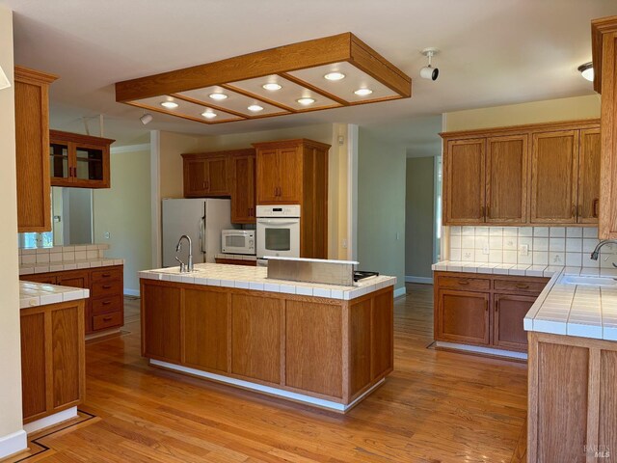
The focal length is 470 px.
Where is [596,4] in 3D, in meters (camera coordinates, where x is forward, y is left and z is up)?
(2.49, -1.53, 1.20)

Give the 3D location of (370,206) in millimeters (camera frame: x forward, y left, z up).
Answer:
(6660, -881, 348)

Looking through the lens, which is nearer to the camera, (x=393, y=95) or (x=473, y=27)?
(x=473, y=27)

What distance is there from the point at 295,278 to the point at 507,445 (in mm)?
1701

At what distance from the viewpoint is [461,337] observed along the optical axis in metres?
4.56

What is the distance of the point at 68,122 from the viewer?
5.89 metres

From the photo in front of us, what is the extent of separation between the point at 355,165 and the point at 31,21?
3817 millimetres

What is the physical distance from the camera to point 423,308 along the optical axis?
6.71 metres

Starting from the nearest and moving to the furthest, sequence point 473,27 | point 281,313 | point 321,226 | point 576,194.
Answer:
1. point 473,27
2. point 281,313
3. point 576,194
4. point 321,226

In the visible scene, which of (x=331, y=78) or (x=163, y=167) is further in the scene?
(x=163, y=167)

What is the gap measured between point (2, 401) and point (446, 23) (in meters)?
3.26

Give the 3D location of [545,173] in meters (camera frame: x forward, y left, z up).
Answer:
(4.30, -2.17, 0.53)

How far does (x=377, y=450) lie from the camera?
2670 mm

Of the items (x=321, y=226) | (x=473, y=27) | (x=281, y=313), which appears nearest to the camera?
(x=473, y=27)

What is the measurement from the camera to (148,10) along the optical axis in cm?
256

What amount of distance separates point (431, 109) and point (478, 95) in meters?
0.66

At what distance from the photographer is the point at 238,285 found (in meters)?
3.51

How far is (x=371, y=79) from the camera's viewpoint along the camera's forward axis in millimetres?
3244

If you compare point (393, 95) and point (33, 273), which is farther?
point (33, 273)

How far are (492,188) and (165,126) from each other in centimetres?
405

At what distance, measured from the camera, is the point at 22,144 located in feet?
9.15

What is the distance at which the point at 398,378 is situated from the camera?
385cm

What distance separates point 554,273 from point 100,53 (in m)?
3.91
